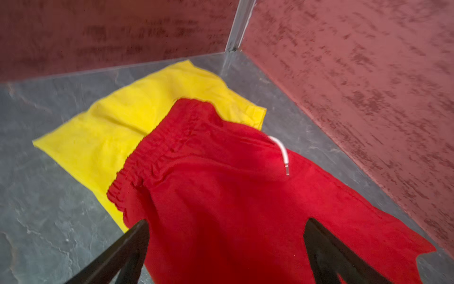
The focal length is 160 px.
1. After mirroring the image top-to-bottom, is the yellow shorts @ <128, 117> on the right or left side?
left
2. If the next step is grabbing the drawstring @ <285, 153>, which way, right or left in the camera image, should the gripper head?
right
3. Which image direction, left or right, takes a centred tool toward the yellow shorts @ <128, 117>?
left
